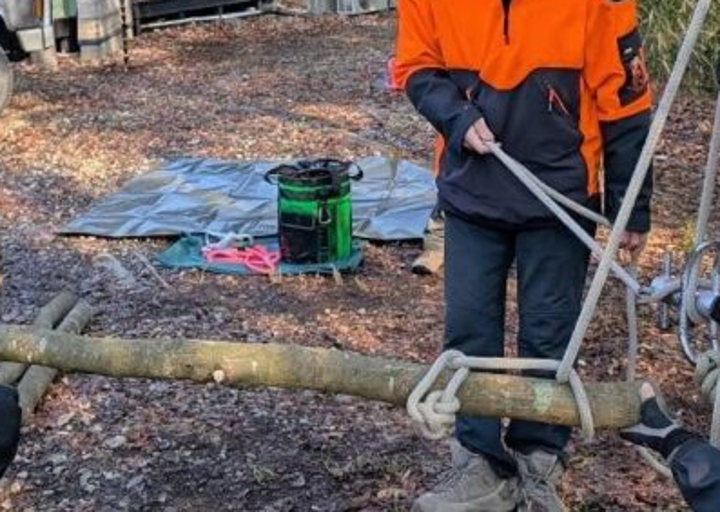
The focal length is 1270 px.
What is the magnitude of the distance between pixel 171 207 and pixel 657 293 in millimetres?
5318

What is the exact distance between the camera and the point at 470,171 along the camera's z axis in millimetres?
3662

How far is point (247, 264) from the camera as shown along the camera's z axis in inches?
272

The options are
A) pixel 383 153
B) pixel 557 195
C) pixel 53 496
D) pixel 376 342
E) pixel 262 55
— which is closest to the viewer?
pixel 557 195

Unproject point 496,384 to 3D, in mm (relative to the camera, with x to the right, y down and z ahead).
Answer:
(316, 296, 2935)

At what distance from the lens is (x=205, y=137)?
33.4 feet

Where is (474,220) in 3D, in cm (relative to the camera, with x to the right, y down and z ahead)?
(34, -10, 372)

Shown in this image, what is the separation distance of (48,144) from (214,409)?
553 cm

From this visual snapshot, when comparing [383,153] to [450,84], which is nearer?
[450,84]

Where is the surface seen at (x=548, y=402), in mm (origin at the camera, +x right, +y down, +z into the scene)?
(434, 335, 2906)

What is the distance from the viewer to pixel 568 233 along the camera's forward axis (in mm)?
3686

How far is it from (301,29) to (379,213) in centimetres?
859

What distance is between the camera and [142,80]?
41.5 feet

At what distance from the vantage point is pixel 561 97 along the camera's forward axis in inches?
140

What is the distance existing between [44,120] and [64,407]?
6.22 m

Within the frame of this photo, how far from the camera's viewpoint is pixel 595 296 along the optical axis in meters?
3.00

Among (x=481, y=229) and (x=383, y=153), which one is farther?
(x=383, y=153)

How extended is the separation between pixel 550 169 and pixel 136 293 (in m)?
3.44

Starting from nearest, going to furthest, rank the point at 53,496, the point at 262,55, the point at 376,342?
1. the point at 53,496
2. the point at 376,342
3. the point at 262,55

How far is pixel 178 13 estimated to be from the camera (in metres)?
16.5

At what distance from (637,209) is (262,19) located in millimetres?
13432

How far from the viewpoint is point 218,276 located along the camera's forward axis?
22.5 feet

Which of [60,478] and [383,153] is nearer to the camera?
[60,478]
